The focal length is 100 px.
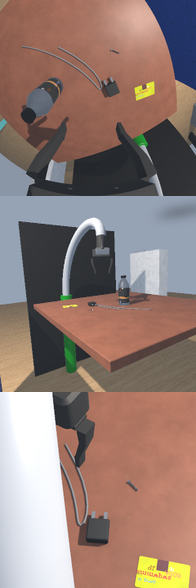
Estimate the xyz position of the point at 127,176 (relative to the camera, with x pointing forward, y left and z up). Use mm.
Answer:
(418, -187, -474)

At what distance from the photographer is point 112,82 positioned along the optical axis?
0.29 metres

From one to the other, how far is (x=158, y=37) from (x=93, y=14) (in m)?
0.23

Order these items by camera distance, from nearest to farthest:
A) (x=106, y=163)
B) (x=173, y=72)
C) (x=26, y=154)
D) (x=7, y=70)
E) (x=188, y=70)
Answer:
(x=7, y=70) → (x=173, y=72) → (x=188, y=70) → (x=106, y=163) → (x=26, y=154)

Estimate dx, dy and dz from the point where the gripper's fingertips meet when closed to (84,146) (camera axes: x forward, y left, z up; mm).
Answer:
(305, 55, -204)

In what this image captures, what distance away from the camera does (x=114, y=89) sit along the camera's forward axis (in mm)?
291

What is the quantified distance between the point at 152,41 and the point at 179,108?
5.474 ft

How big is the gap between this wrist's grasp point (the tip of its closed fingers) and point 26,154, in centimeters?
268.0

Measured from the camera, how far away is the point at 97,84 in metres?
0.30

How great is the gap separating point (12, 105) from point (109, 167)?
26.96 inches

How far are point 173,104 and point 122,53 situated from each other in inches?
14.36

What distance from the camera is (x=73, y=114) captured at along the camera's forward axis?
34.6 cm

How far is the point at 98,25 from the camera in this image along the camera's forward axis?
0.719 ft

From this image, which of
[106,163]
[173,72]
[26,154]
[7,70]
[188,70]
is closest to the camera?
[7,70]

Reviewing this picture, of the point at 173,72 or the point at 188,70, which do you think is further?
the point at 188,70

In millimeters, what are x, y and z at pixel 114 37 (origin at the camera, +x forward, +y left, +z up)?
(237, -49, 178)

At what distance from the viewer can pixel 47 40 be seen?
0.22 meters

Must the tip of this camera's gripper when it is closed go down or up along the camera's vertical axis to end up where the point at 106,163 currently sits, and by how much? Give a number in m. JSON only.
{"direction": "down", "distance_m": 0.424}

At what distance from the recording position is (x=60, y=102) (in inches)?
12.56

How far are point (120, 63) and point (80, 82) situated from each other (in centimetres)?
13.8

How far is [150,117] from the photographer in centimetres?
38.8

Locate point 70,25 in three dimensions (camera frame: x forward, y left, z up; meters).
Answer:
(0.211, 0.076, 0.210)

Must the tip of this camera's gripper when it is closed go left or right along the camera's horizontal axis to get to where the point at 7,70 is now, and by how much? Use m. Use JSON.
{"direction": "left", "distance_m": 0.340}

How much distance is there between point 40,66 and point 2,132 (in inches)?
92.46

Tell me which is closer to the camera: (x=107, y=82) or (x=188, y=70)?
(x=107, y=82)

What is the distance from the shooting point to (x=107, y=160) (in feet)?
1.93
